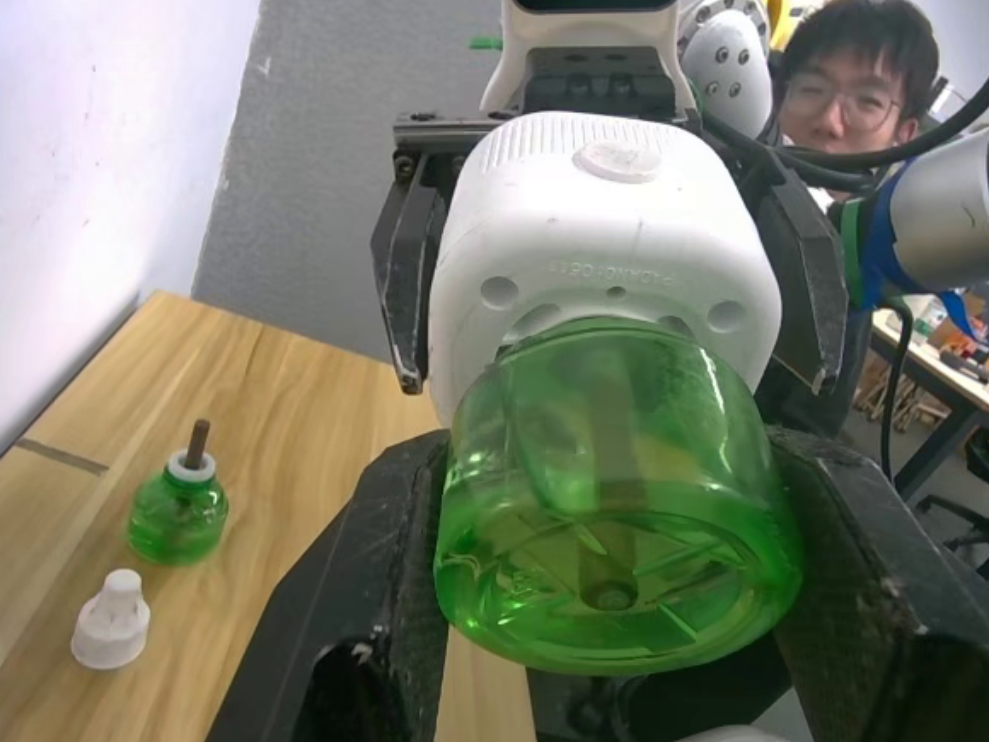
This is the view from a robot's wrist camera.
[request] How long would the tiny white screw cap be if I held it up to a ruler? I need it in cm. Tell me briefly.
[reply] around 4.3 cm
